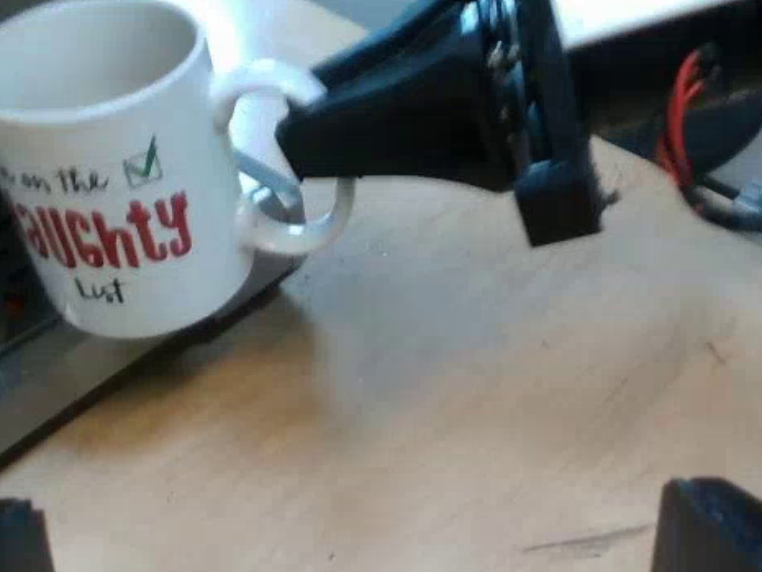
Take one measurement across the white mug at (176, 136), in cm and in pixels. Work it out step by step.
True size ≈ 10.4 cm
Edges: (14, 210), (312, 75)
Size in the image = √((312 - 14)² + (210 - 75)²) = 327 px
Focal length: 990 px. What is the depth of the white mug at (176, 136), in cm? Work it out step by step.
Distance from the camera = focal length · true size / size in the image = 990 · 10.4 / 327 = 31.5 cm
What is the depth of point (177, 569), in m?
0.39
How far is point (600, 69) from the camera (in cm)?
28.0
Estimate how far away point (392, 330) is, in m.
0.51
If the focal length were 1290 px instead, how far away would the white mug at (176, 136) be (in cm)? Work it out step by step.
Distance from the camera = focal length · true size / size in the image = 1290 · 10.4 / 327 = 41.0 cm
